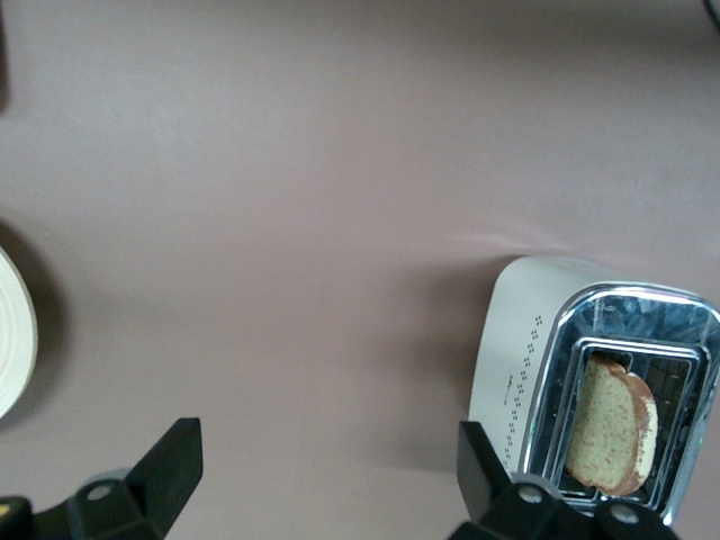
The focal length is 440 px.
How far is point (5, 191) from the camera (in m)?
0.490
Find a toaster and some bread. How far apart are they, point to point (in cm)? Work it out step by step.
Toaster: at (558, 309), depth ≈ 36.5 cm
Bread: at (611, 452), depth ≈ 35.9 cm
Gap in the image plane ≈ 12.6 cm
Depth gap = 36.5 - 35.9 = 0.6 cm
Total distance = sqrt(gap in the image plane^2 + depth gap^2) = sqrt(12.6^2 + 0.6^2) = 12.6 cm
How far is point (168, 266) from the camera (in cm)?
51.2
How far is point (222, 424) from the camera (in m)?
0.549
